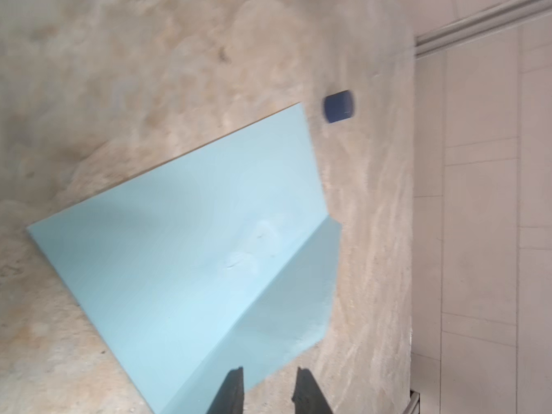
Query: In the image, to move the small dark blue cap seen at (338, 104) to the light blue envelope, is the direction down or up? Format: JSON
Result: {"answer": "down"}
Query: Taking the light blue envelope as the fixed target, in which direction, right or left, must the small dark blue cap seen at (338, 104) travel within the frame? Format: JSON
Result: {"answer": "left"}
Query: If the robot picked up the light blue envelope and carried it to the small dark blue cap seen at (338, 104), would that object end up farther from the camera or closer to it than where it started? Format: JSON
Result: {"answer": "farther"}
